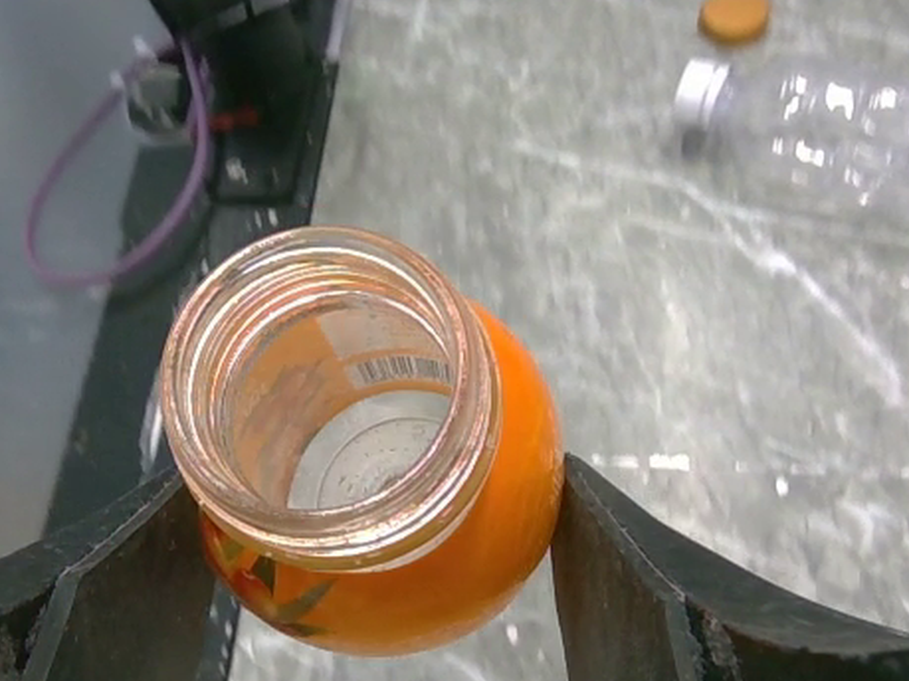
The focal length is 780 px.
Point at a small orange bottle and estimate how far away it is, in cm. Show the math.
Pixel: (363, 426)
Opposite edges: (298, 230), (434, 645)
Apparent span = sqrt((434 - 298)^2 + (645 - 230)^2) = 437 px
True span ≈ 5.9 cm
Depth = focal length * true span / apparent span = 780 * 5.9 / 437 = 10.5 cm
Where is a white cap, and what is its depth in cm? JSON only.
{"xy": [702, 84], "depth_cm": 40.7}
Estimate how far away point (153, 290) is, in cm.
46.6
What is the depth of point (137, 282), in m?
0.471
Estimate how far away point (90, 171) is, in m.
0.518
